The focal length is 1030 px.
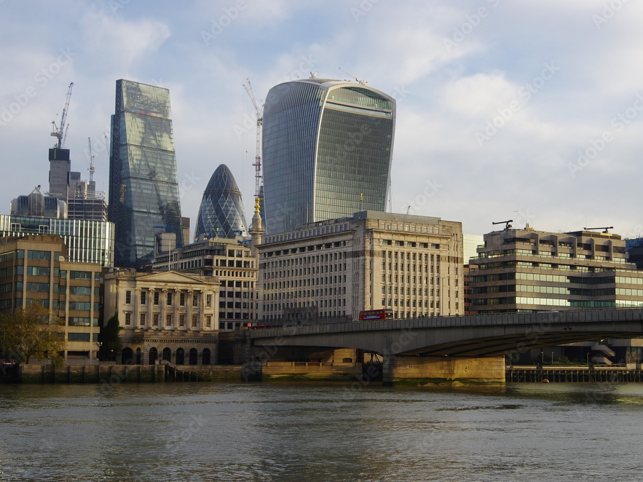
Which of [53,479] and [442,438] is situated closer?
[53,479]

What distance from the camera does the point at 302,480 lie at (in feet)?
178

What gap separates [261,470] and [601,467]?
19652 mm

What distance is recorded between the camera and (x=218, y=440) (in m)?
71.7

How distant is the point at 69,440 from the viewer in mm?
69747

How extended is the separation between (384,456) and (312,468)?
6959mm

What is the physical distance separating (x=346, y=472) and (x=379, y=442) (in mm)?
14942

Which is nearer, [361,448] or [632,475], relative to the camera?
[632,475]

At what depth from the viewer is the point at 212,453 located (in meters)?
64.8

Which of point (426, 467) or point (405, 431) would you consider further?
point (405, 431)

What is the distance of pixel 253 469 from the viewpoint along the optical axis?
58110 mm

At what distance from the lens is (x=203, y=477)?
54757mm

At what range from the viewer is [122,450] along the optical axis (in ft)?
214

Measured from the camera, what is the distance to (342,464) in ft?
197

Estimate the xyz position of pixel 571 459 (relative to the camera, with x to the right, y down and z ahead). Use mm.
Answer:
(15328, 13430, 63373)

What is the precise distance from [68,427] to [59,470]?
22.4m

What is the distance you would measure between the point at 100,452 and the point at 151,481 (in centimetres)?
1194

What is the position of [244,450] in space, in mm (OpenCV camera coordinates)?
(-4995, 13547, 66731)

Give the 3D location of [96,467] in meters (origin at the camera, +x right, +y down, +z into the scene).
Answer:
(-12.56, 12.66, 57.55)

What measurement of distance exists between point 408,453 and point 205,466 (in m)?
14.1

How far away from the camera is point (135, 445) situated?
222 ft
